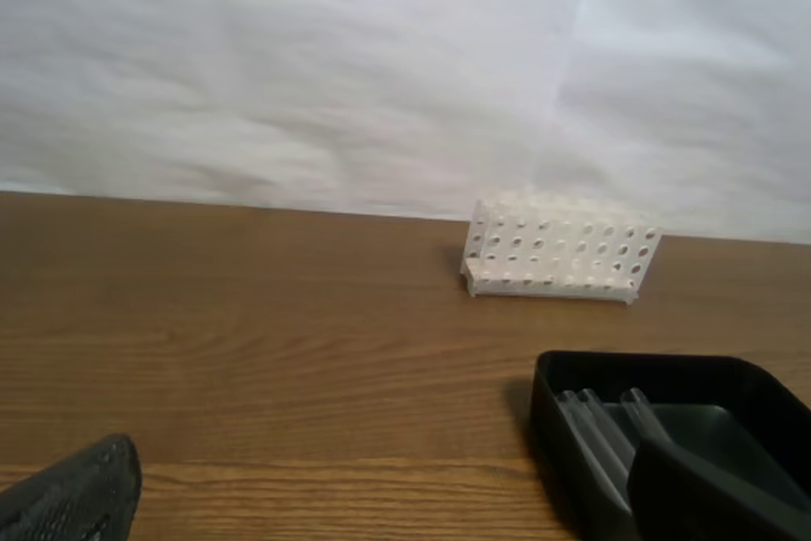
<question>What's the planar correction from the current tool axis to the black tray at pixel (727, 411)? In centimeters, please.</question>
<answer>25.8 centimeters to the right, 18.4 centimeters down</answer>
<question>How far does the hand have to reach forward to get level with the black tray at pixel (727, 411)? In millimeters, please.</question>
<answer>234 millimeters</answer>
